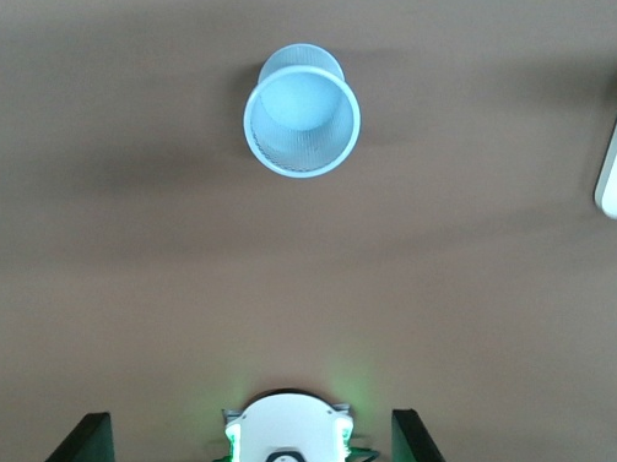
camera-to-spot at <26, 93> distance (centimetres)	44.0
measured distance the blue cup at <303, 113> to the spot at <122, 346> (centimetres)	39.3
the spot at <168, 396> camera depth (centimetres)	67.1
